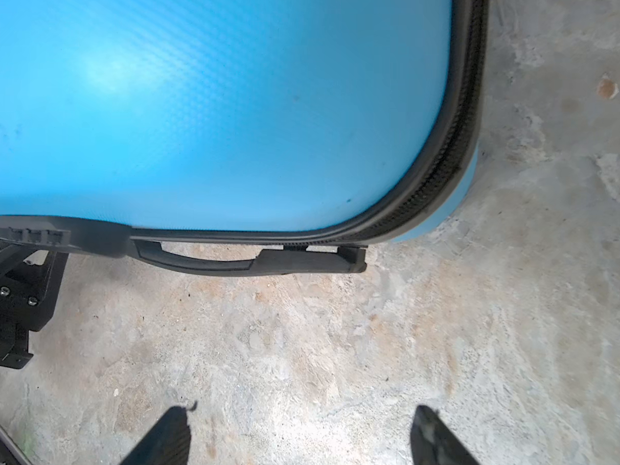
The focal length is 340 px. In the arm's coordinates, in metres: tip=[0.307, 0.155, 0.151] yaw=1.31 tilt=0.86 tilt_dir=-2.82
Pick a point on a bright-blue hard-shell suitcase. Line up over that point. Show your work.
Bright-blue hard-shell suitcase: at (136, 59)
Spot straight below the gripper: (410, 361)
Gap right in the image ≈ 0.004 m
Gap up in the image ≈ 0.070 m
Image right, in the arm's axes = (cos(yaw), sin(yaw)) = (cos(1.31), sin(1.31)) = (0.258, 0.966)
Image up, in the arm's axes = (-sin(yaw), cos(yaw)) = (-0.966, 0.258)
Move = gap right · image right + gap up · image up = 0.004 · (0.258, 0.966) + 0.070 · (-0.966, 0.258) = (-0.067, 0.022) m
Target = tip + move = (0.307, 0.155) + (-0.067, 0.022) = (0.240, 0.177) m
Distance to move = √((-0.067)² + 0.022²) = 0.071 m
Lined up to begin with (within 0.02 m)? 0.071 ≥ 0.02, so no
